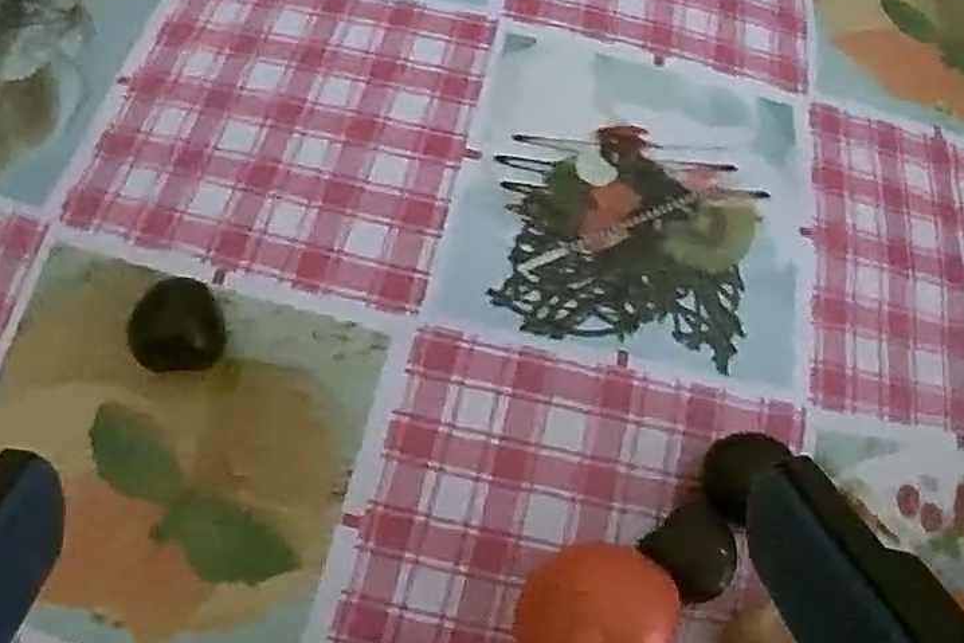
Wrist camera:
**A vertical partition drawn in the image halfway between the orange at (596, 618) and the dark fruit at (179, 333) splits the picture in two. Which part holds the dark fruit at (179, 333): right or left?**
Left.

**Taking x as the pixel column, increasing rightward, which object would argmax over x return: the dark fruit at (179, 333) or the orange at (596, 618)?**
The orange.

